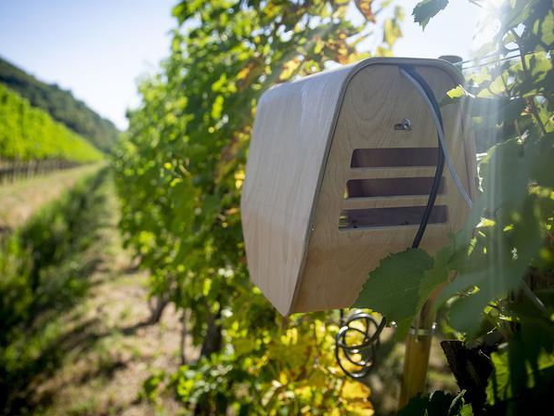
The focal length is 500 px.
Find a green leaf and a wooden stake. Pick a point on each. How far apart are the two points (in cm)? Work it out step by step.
Green leaf: at (396, 287), depth ≈ 57.7 cm
Wooden stake: at (419, 348), depth ≈ 90.8 cm
Offset in the image plane ≈ 21.9 cm
Depth offset = 90.8 − 57.7 = 33.1 cm
Distance = √(offset in the image plane² + depth offset²) = √(21.9² + 33.1²) = 39.7 cm
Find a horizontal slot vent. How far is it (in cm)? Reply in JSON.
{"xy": [389, 217], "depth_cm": 71.6}
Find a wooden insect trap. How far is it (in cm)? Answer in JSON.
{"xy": [353, 176], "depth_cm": 66.5}
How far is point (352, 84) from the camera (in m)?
0.639
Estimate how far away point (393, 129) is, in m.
0.663
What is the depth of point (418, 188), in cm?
71.3
